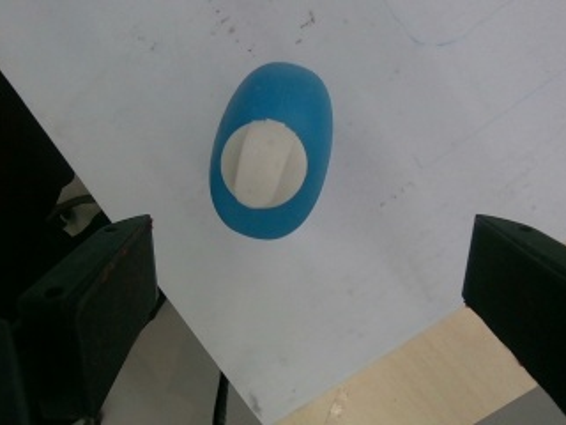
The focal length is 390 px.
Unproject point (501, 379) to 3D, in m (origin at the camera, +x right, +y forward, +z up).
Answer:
(0.202, 0.358, -0.155)

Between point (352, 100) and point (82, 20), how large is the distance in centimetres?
24.3

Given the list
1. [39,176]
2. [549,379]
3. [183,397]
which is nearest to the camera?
[549,379]

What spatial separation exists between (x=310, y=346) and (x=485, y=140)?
237 mm

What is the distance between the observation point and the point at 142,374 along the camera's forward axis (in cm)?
112.7

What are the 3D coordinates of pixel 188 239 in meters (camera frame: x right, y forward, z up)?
(-0.086, 0.346, -0.025)

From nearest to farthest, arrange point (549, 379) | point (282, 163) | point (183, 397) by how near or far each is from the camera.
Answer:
1. point (549, 379)
2. point (282, 163)
3. point (183, 397)

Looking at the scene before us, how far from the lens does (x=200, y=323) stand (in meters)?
0.355

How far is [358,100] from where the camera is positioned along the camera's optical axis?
12.91 inches

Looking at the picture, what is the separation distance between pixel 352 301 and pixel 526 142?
201 millimetres

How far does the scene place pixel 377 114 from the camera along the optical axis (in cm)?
32.9

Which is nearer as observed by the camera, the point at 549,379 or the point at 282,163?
the point at 549,379

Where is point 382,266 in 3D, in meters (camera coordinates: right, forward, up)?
(0.089, 0.345, -0.048)

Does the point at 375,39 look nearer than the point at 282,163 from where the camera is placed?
No

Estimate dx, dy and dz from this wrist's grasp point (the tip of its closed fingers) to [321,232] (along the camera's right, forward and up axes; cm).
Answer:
(2.7, 23.0, -1.2)

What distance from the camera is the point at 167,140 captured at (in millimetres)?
336

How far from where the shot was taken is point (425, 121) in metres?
0.329

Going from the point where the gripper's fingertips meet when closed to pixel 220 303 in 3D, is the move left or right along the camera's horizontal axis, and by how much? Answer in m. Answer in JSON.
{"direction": "left", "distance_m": 0.064}

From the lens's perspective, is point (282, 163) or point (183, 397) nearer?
point (282, 163)

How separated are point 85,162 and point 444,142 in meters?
0.316

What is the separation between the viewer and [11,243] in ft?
1.619

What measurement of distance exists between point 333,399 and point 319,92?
298 mm

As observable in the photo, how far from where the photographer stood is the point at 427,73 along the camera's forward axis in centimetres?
32.4

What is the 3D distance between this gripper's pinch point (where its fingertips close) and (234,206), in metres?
0.063

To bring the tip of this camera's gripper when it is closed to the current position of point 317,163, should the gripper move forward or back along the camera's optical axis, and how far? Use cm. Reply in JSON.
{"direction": "forward", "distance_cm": 5.2}

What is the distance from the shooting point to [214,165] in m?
0.166

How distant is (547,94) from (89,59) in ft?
1.284
